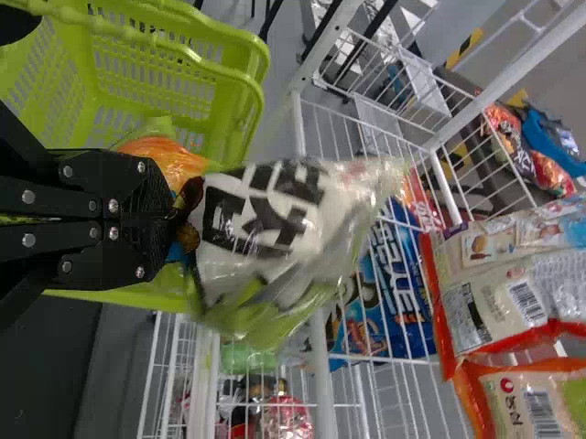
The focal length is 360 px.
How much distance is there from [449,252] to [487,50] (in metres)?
1.773

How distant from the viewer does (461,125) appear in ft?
1.778

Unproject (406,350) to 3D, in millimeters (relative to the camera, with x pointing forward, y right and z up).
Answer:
(388, 118, -144)

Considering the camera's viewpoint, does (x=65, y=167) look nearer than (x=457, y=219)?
Yes

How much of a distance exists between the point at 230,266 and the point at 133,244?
0.131 ft

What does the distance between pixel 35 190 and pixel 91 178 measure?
0.024 meters

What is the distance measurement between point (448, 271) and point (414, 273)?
8.7 cm

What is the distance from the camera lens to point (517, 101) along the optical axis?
5.617 ft

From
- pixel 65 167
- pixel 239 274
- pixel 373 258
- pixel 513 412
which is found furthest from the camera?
pixel 373 258

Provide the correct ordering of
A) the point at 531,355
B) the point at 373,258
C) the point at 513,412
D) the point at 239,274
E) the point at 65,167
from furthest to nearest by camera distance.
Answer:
the point at 373,258, the point at 531,355, the point at 513,412, the point at 239,274, the point at 65,167

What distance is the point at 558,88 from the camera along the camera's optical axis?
1674 millimetres

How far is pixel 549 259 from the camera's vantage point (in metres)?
0.304

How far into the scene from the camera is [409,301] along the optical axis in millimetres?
439

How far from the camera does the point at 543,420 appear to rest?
0.898 ft

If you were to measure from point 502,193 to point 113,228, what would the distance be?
3.876ft

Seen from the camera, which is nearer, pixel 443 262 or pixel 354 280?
pixel 443 262

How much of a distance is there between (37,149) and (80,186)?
0.057ft

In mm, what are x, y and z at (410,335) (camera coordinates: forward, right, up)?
(424, 134, -139)

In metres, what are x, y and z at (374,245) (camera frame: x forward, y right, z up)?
(0.480, 0.103, -0.038)

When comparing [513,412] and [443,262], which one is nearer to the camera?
[513,412]

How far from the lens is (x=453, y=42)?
2.202 m

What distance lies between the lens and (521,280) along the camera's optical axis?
1.025ft

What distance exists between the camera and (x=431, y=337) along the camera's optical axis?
42.3 centimetres
